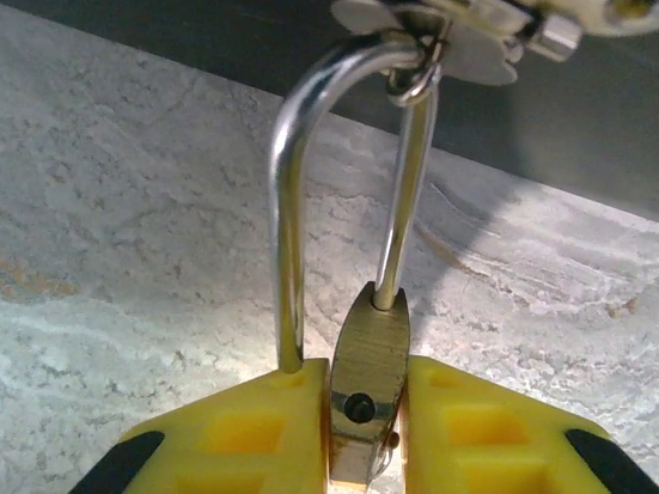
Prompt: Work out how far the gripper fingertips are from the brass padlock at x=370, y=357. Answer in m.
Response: 0.015 m.

